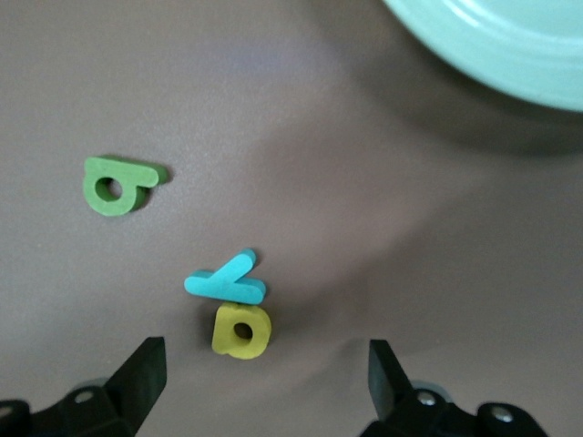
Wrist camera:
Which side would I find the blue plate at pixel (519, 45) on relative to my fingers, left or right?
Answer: Confirmed: right.
